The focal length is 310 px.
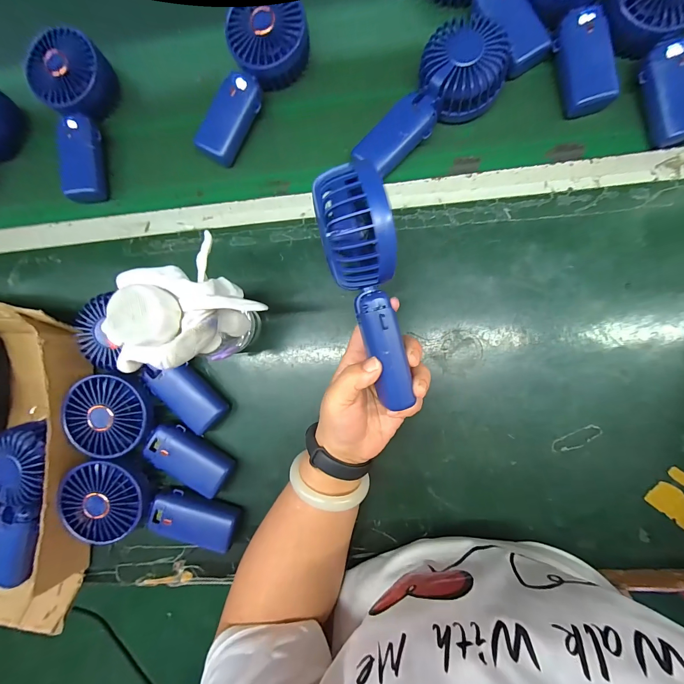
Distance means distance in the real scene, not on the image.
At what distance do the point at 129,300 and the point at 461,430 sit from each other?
1.058 ft

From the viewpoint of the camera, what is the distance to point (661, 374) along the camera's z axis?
0.310m

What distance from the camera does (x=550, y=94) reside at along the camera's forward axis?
1.149ft

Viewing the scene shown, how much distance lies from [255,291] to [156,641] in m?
1.476

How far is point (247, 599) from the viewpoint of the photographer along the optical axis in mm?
279

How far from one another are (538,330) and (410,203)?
191mm

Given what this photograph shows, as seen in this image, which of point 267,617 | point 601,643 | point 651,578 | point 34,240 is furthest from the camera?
point 34,240

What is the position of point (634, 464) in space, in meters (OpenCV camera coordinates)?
(0.296, 0.124, 0.312)

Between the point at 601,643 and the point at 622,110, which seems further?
the point at 622,110

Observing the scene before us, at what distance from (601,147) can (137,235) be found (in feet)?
1.787

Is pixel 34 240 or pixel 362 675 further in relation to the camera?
pixel 34 240

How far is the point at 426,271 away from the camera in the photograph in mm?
334

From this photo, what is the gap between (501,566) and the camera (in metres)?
0.239

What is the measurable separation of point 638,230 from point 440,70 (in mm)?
256

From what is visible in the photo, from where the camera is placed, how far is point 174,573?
35.4 centimetres

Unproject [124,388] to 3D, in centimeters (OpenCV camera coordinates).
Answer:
(-22.9, 4.9, 32.6)

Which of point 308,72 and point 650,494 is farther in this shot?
point 308,72

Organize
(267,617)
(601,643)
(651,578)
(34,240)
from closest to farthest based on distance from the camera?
(601,643), (267,617), (651,578), (34,240)

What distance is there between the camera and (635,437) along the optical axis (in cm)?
31.1

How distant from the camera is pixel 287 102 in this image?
36.5cm

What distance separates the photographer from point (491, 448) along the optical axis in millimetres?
326

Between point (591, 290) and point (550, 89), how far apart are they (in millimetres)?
234

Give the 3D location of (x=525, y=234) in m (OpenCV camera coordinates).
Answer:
(0.191, -0.111, 0.321)
